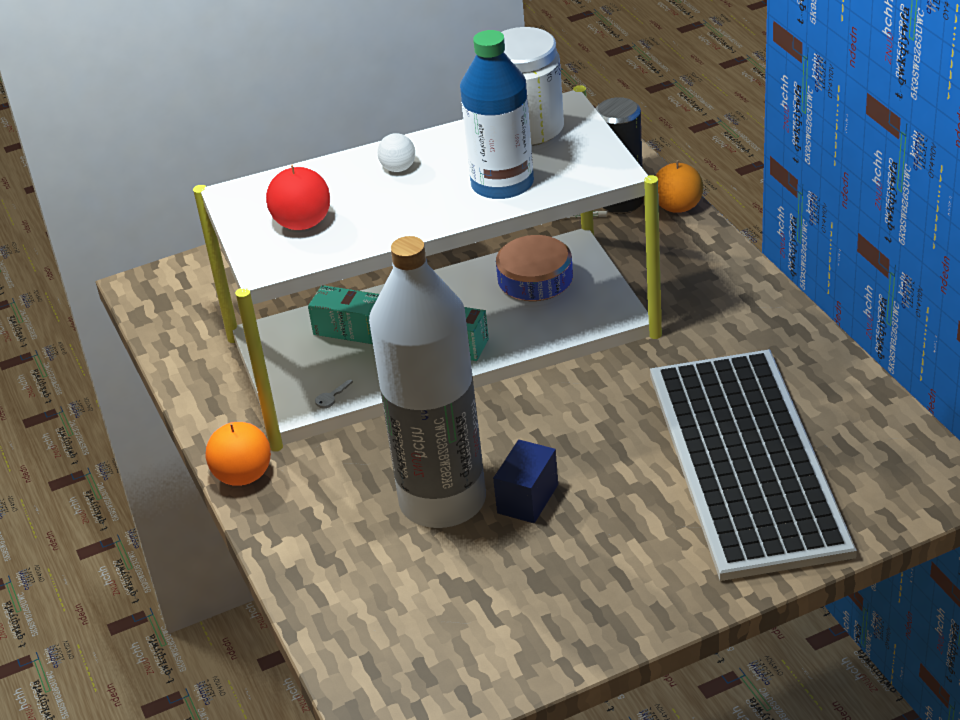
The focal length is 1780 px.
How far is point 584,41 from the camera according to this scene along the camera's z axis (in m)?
4.203

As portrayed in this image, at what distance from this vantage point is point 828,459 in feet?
5.792

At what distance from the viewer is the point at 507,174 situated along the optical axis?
178.3 cm

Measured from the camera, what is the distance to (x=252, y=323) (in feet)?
5.697

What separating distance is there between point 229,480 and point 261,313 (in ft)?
0.981

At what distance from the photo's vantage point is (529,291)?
195.8 cm

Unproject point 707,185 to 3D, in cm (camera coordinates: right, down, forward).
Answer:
(47.5, -36.4, 370.9)

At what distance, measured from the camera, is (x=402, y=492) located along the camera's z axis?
5.683ft

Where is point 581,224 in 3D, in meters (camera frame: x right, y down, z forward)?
(0.118, -0.158, 2.065)

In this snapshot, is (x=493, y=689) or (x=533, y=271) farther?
(x=533, y=271)

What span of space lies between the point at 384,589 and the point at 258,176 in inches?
18.67

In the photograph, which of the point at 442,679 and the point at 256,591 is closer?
the point at 442,679

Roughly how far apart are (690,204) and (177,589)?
1.179 m

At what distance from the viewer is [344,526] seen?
68.97 inches

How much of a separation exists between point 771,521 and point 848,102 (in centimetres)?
73.8

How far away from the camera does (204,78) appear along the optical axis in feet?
7.651

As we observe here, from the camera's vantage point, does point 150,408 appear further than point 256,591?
Yes
